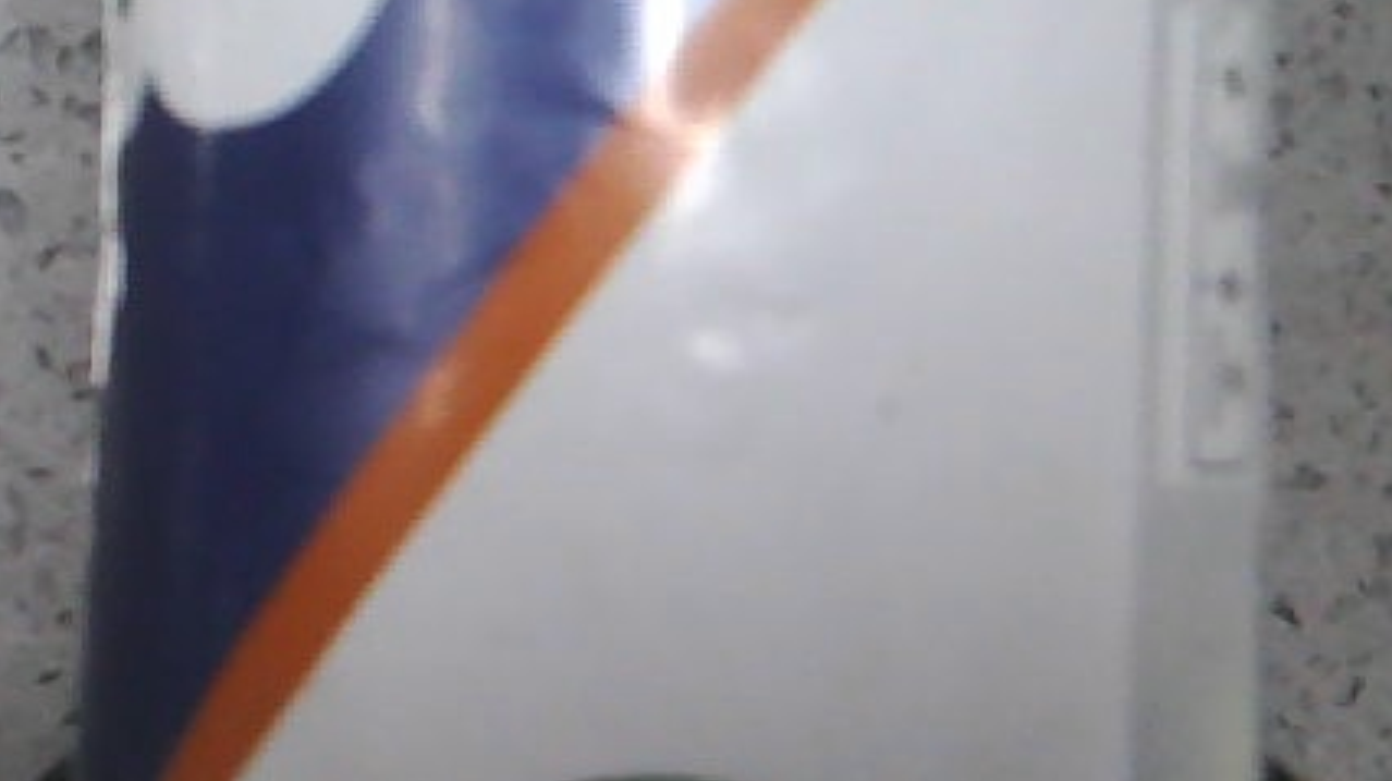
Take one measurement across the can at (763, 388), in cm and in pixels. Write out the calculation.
Physical span ~ 5.0 cm
Edge pixels: (106, 386), (1263, 391)
Span in the image = sqrt((1263 - 106)**2 + (391 - 386)**2) = 1157 px
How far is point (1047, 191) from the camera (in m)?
0.064
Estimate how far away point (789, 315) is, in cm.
6.2
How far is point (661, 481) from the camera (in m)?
0.061
